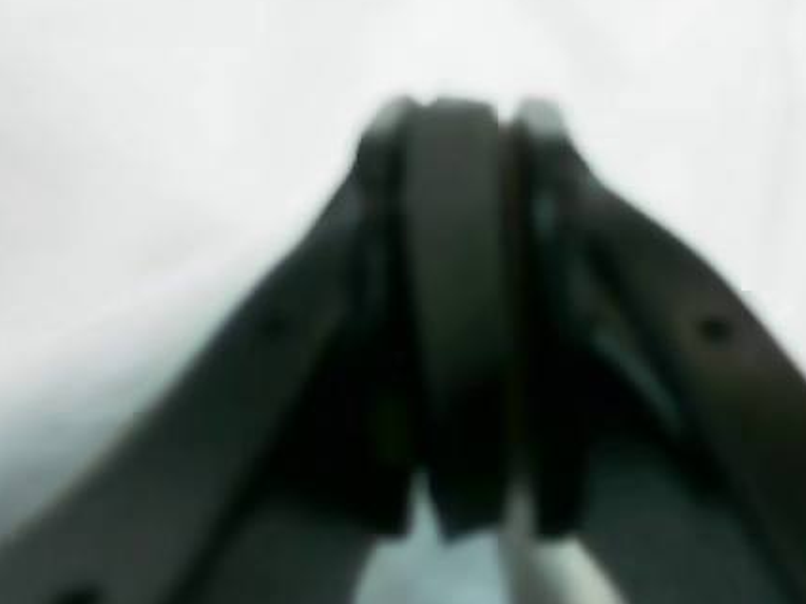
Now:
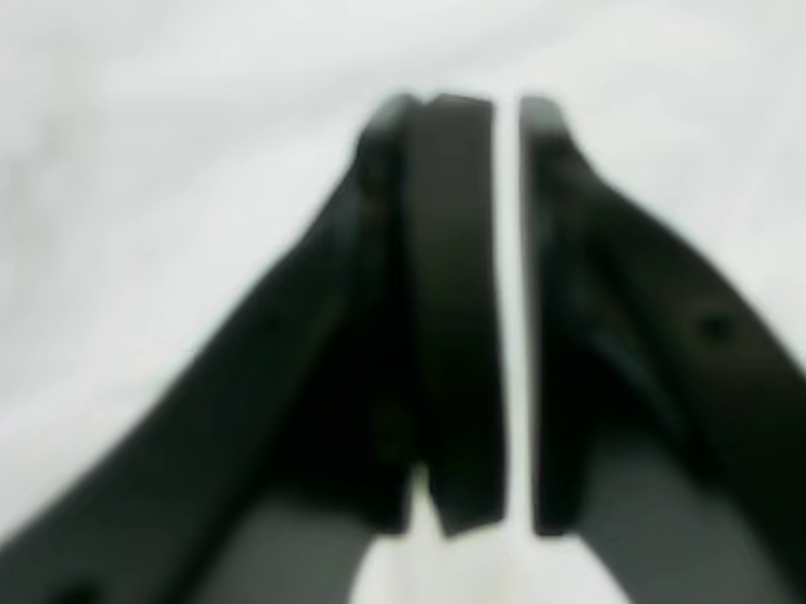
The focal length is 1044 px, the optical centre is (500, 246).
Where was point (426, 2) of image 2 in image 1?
out of view
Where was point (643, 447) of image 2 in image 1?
on the gripper
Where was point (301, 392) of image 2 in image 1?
on the gripper
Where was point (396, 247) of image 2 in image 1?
on the gripper
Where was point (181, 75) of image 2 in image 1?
out of view
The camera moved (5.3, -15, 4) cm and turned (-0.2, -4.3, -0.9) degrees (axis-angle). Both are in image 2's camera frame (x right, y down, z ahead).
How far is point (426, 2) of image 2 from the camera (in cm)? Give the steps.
In image 1: out of view, so can't triangulate
Estimated depth: about 25.2 cm
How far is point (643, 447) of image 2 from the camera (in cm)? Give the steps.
In image 1: it moves with the camera, so can't triangulate
Estimated depth: about 8.2 cm
